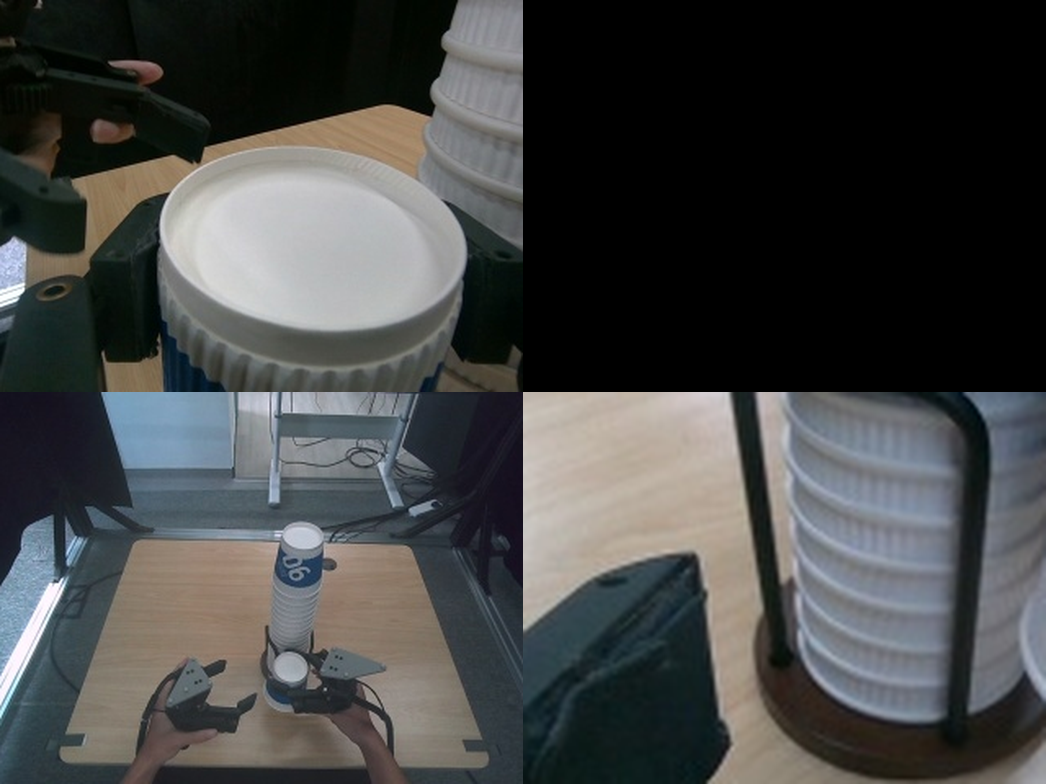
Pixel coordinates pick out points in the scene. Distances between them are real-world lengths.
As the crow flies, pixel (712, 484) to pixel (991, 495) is 19.9 cm.
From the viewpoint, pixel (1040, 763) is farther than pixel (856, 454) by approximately 5.1 cm.
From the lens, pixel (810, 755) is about 26.0 cm away.
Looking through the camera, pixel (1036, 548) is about 22.6 cm away.
